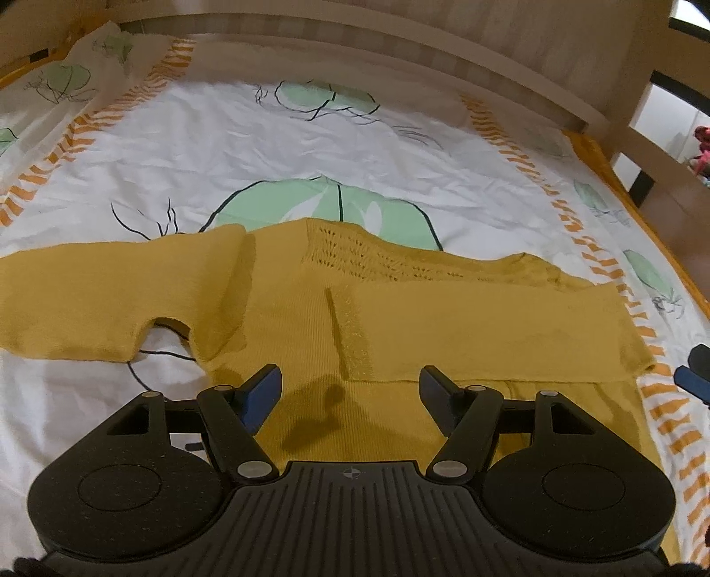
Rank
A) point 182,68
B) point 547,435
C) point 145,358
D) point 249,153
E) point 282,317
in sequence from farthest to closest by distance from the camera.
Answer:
point 182,68, point 249,153, point 282,317, point 145,358, point 547,435

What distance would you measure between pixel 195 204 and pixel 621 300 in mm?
485

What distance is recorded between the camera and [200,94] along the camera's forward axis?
49.2 centimetres

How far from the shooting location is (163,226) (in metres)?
0.26

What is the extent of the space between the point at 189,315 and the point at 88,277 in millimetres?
110

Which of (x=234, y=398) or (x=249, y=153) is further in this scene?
(x=249, y=153)

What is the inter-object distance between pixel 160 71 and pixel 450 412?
87.3 centimetres

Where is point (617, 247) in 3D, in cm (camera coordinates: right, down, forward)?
(49.1, -9.1, 45.5)

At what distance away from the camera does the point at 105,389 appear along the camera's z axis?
0.15 m

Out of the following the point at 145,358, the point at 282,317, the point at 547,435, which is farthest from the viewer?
the point at 282,317

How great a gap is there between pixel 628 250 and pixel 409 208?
495 millimetres

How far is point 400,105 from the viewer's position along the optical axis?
25.47 inches

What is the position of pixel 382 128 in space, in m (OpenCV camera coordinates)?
(0.053, -0.276, 0.489)

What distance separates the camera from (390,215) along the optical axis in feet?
1.05

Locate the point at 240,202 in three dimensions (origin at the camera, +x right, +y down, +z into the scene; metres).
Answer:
(-0.104, -0.089, 0.292)

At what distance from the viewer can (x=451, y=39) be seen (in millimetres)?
704

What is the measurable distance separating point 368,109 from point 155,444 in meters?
0.64

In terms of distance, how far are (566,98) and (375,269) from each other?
1073 millimetres

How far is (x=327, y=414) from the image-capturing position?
17.8 cm

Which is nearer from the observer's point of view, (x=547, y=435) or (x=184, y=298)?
(x=547, y=435)

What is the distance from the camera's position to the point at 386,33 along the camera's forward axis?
70.7 cm

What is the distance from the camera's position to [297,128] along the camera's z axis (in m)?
0.46
